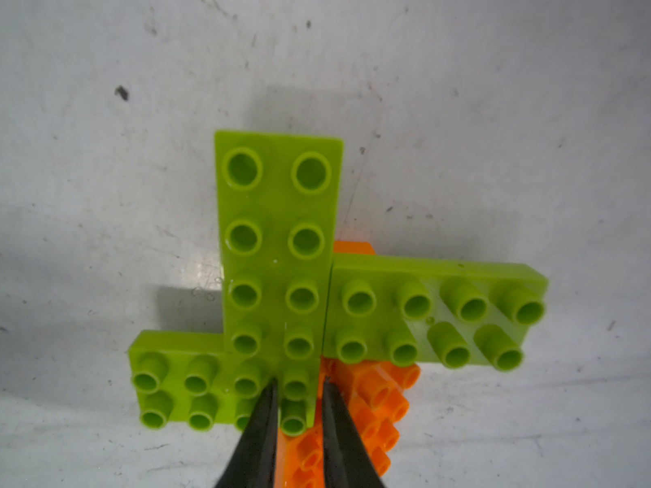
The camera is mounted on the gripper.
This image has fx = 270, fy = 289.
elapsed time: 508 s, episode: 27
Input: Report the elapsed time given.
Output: 508 s
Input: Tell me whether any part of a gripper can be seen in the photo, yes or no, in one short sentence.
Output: Yes, dark gripper fingers are visible at the bottom edge.
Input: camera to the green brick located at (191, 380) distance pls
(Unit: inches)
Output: roughly 3.6 inches
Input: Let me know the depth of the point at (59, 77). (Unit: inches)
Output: roughly 2.8 inches
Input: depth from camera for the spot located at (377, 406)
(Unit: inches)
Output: roughly 3.8 inches
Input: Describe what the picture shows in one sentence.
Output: Green and orange studded toy bricks are stacked together on a scuffed, pale surface, with dark gripper fingers reaching in from the bottom.
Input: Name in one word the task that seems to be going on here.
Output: Building
